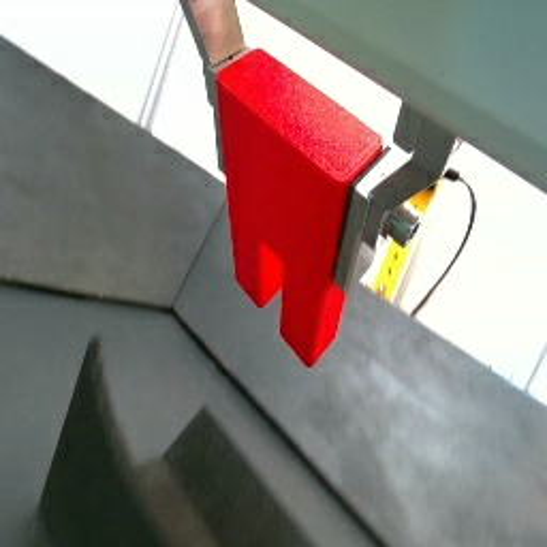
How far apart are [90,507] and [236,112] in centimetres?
14.4

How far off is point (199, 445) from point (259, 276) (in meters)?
0.117

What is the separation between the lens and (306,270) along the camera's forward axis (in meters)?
0.137

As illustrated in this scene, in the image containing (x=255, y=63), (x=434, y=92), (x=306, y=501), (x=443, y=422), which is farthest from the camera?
(x=443, y=422)

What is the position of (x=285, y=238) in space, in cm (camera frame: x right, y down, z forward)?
(0.7, -1.2, 13.7)

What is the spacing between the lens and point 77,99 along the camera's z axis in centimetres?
41.6

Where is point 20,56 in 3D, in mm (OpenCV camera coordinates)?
(-274, -183, 368)

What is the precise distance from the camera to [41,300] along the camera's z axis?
332 mm

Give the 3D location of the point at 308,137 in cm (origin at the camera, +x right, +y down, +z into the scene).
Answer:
(1.4, -3.4, 11.1)

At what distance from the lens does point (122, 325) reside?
37.8cm

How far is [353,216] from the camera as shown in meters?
0.105

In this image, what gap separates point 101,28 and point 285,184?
0.991 meters

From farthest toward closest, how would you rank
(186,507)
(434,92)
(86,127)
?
(86,127)
(186,507)
(434,92)

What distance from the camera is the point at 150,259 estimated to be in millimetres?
457

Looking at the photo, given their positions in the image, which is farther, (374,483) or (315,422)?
(315,422)

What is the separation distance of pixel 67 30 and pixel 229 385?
833 mm

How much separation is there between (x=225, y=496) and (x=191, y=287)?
305 millimetres

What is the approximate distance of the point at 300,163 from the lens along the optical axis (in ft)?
0.364

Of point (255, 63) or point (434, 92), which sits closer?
point (434, 92)

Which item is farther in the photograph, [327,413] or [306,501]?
[327,413]

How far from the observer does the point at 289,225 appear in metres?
0.131

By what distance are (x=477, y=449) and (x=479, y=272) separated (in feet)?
0.776

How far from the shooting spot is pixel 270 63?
0.435ft
